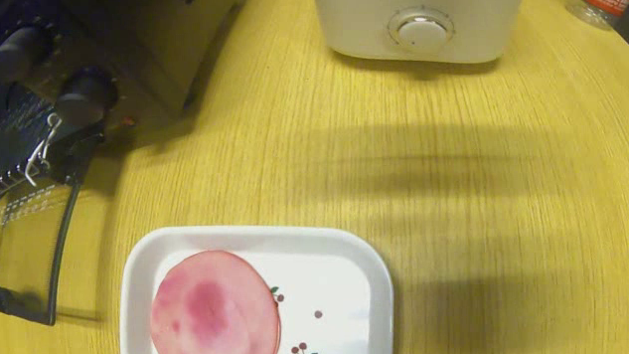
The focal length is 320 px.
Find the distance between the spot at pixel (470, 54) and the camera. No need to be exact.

18 cm

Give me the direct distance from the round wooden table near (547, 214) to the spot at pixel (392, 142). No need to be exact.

10 cm

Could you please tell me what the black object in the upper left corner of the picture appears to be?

A toaster oven with knobs

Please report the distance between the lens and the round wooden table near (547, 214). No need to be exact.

14 cm

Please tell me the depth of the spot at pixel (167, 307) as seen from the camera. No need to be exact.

15 cm

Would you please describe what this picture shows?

A light wooden tabletop holds a white tray with a round pink slice that looks like ham, a white appliance with a dial at the top, and a black appliance with knobs and an open door on the left.

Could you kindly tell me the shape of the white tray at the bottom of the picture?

The visible part of the tray looks rectangular with rounded corners.

